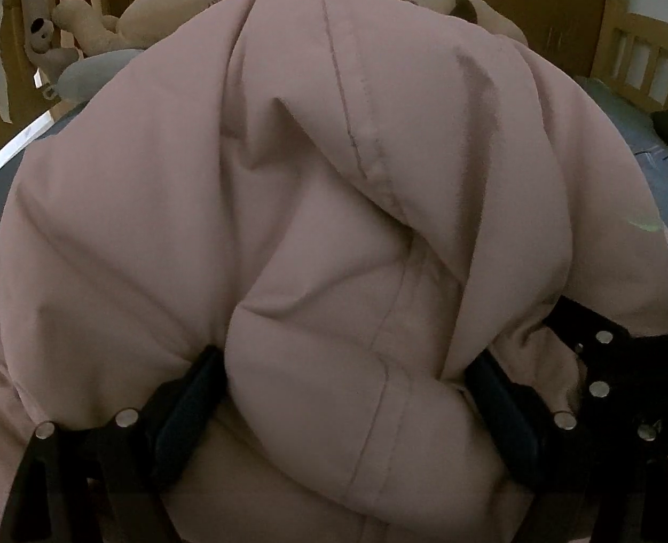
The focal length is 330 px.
please estimate depth for the point at (600, 95)
Don't use digits. Seventy-one centimetres
How far into the scene is the point at (508, 27), counting from the camera? Don't use digits. Fifty-five centimetres
Estimate how far from the lens the point at (519, 441) is. Don't use digits. Six centimetres
Which is nearest the camera out of the point at (449, 0) and the point at (108, 76)? The point at (108, 76)
Range to the point at (143, 37)? Don't use digits. Forty-nine centimetres
